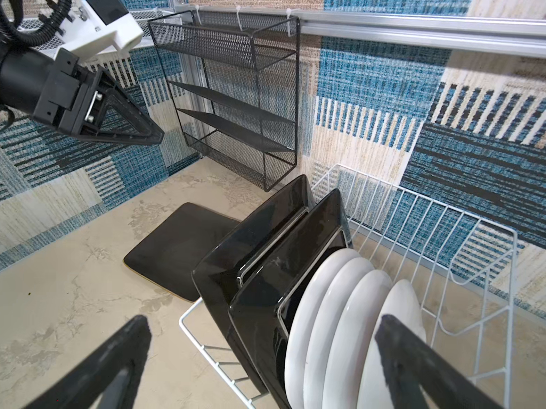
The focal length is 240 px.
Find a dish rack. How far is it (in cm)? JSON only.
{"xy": [458, 249], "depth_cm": 46.9}
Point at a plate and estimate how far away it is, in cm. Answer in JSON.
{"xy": [354, 331], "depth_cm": 23.2}
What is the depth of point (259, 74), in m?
0.590
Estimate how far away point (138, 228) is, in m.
0.595
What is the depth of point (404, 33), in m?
0.329
